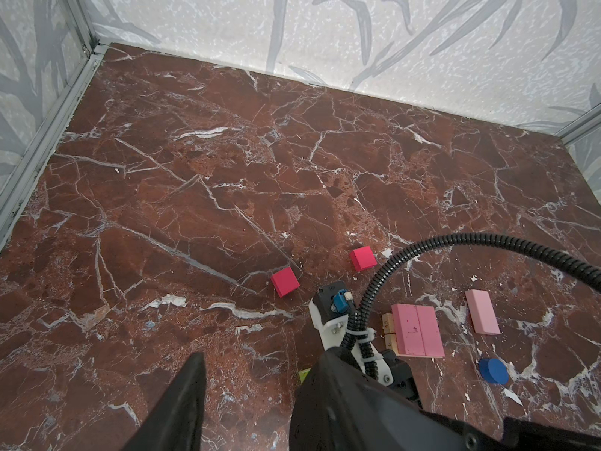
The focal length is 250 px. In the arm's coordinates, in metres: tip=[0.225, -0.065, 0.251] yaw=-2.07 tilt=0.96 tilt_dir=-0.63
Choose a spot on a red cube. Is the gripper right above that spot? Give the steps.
Red cube: at (283, 279)
Where the gripper would land: (225, 368)
Offset right in the image: about 0.074 m
Offset up in the image: about 0.103 m
Image right, in the arm's axes = (cos(yaw), sin(yaw)) = (cos(-2.07), sin(-2.07)) = (-0.479, -0.878)
Image up, in the arm's axes = (-sin(yaw), cos(yaw)) = (0.878, -0.479)
Move = offset right * image right + offset up * image up = 0.074 * (-0.479, -0.878) + 0.103 * (0.878, -0.479) = (0.055, -0.114) m
Goal = tip + move = (0.225, -0.065) + (0.055, -0.114) = (0.280, -0.179) m
Distance to move = sqrt(0.055^2 + (-0.114)^2) = 0.127 m
Lined up (within 0.02 m)? 0.127 >= 0.02, so no
